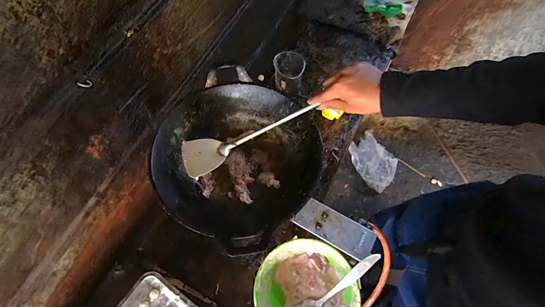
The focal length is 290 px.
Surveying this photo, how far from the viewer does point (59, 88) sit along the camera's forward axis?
1.691 ft

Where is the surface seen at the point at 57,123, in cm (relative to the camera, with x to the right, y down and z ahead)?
(-40.3, -5.5, 53.5)

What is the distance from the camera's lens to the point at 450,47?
1530 mm

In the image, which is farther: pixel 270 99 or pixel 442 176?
pixel 442 176

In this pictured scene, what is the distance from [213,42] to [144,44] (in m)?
0.30

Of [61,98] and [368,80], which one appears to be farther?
[61,98]

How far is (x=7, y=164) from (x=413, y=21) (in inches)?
69.12

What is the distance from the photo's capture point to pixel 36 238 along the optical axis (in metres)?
0.58

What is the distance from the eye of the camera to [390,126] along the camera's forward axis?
4.992 ft

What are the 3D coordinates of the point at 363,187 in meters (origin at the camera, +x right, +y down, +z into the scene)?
(0.470, 0.174, 1.480)

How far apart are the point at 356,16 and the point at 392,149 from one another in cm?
71.2

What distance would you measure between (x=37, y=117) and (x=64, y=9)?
0.19 meters

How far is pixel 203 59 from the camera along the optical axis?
0.89 metres

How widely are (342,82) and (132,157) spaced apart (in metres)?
0.58

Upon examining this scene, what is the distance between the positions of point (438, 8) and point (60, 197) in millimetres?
1721

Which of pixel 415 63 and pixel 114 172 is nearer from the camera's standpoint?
pixel 114 172

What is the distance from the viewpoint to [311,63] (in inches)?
42.05

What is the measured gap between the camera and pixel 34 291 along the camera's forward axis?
61.8cm

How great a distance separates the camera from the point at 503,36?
1.38m

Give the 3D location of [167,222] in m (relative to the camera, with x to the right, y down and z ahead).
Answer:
(-0.296, 0.193, 0.807)

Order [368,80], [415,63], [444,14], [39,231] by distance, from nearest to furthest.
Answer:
1. [368,80]
2. [39,231]
3. [444,14]
4. [415,63]

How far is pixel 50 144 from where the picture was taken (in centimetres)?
53.1

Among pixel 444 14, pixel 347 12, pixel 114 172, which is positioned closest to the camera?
pixel 114 172
